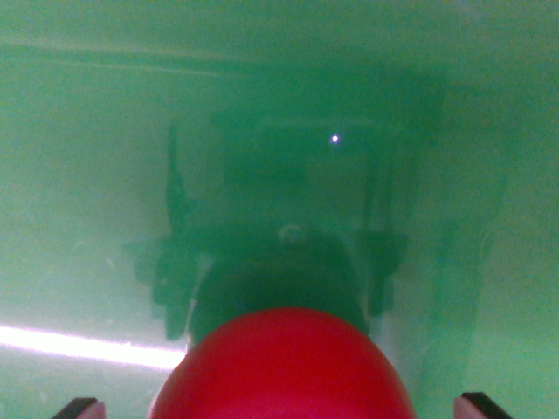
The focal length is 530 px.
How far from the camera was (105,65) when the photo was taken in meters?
0.17

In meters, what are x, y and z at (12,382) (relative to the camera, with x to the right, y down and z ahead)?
(-0.091, 0.056, 0.181)

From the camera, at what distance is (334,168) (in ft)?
0.57

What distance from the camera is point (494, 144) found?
0.17 meters

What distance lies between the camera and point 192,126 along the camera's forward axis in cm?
16.9

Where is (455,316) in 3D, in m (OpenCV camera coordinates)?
(0.059, 0.034, 0.182)

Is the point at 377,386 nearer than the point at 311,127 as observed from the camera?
Yes

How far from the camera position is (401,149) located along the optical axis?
0.565 ft

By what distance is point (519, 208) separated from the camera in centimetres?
17.7

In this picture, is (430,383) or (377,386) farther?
(430,383)

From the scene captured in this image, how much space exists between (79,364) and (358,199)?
0.11 metres

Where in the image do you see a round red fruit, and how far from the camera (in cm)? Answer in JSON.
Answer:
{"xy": [284, 371], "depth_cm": 12.6}

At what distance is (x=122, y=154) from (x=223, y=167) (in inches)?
1.25

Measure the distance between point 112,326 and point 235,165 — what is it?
6.8 centimetres

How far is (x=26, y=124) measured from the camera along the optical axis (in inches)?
6.57

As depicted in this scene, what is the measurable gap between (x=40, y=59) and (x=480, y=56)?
13.6 cm

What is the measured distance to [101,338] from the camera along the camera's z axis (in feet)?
0.59
